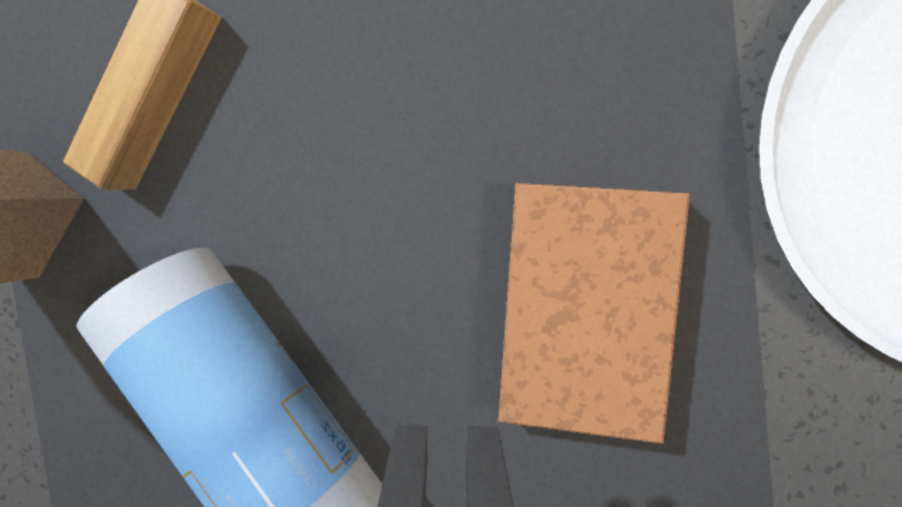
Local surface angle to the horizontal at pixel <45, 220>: 90 degrees
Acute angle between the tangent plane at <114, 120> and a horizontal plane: 0 degrees
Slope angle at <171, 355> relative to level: 23 degrees
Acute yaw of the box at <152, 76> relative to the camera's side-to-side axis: 58 degrees
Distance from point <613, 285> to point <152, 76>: 17 centimetres
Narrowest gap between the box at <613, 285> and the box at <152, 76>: 12 centimetres
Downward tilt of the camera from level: 77 degrees
